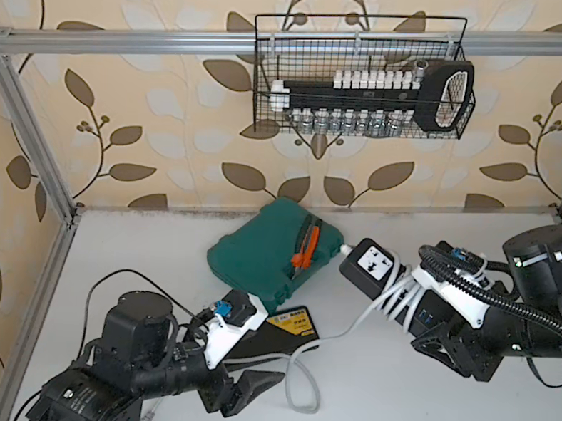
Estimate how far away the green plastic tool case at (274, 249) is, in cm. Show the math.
Opposite edges: (228, 282), (320, 216)
True span ≈ 23.1 cm
Span in the image = √((320 − 228)² + (282 − 216)²) = 113 px
Focal length ≈ 530 px
Distance from the camera = focal length × true span ÷ span in the image = 530 × 23.1 ÷ 113 = 108.3 cm
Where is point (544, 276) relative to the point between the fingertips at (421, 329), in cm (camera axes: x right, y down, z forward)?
6.2, -7.1, -18.3
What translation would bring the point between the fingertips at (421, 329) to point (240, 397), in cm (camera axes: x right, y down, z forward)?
-22.2, 7.2, -5.1
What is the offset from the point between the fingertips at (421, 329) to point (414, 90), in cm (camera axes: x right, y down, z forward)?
3.8, -36.1, 18.9
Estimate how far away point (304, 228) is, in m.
1.067
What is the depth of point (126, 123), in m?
1.097
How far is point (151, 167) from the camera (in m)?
1.181
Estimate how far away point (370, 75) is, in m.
0.825
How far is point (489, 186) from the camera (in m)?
1.198
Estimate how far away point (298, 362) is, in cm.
96.8
